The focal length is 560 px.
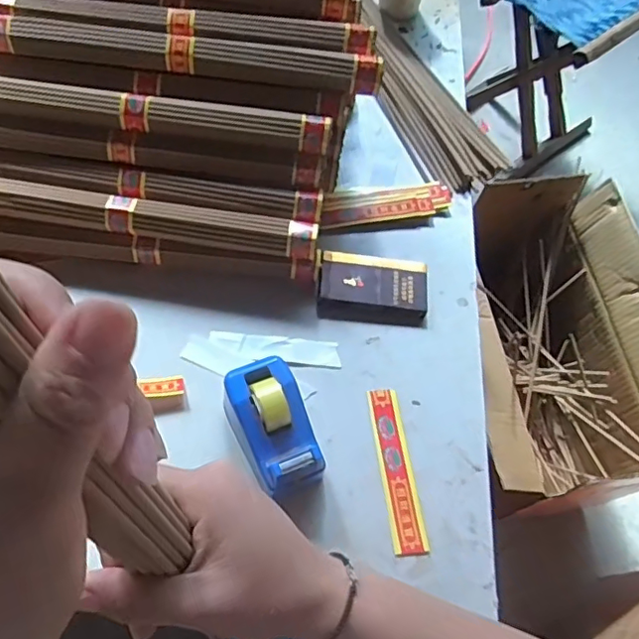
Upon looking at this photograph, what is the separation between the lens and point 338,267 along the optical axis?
53.4cm

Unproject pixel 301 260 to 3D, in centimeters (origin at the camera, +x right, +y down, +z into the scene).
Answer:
(-1.9, -5.3, 51.6)

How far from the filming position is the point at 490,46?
138.5cm

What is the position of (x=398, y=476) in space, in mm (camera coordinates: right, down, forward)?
(63, 128, 453)

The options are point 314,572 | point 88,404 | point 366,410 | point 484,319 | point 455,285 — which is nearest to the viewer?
point 88,404

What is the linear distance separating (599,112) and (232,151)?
1.148 metres

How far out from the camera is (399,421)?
478mm

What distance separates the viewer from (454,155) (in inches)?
24.64

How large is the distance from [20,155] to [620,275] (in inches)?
29.28

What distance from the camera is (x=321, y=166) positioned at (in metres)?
0.517

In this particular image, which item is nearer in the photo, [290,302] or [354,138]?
[290,302]

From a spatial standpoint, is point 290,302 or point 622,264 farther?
point 622,264

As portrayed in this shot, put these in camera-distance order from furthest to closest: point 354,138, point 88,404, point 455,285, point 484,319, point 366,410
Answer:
1. point 484,319
2. point 354,138
3. point 455,285
4. point 366,410
5. point 88,404

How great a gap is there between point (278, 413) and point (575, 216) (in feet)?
2.115

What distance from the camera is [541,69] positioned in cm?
118.8

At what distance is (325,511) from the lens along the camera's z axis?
1.421 ft

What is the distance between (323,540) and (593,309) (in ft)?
1.982

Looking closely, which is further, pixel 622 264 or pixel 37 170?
pixel 622 264

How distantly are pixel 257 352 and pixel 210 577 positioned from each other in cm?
28.2

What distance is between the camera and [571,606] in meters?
0.851

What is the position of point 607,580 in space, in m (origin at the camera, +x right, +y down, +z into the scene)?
(0.417, 0.382, 0.826)

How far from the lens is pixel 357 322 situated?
52.6cm

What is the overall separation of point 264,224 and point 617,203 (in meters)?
0.552
